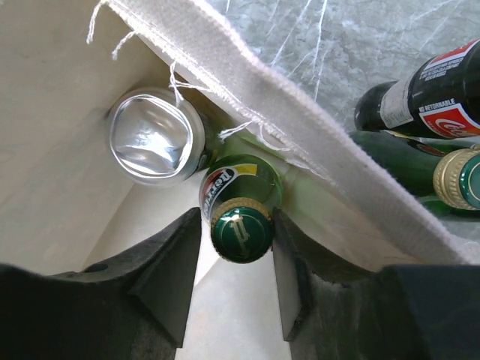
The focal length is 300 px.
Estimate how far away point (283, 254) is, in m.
0.090
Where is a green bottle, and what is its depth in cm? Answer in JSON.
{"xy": [241, 189], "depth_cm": 17.4}
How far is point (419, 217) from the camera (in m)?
0.073
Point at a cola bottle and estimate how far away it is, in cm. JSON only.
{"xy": [433, 103], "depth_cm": 18.4}
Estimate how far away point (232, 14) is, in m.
0.298
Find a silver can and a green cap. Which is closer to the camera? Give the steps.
Silver can: at (160, 142), depth ~ 15.7 cm
Green cap: at (242, 232), depth ~ 12.4 cm
Comparison: 12.4 < 15.7
Answer: green cap
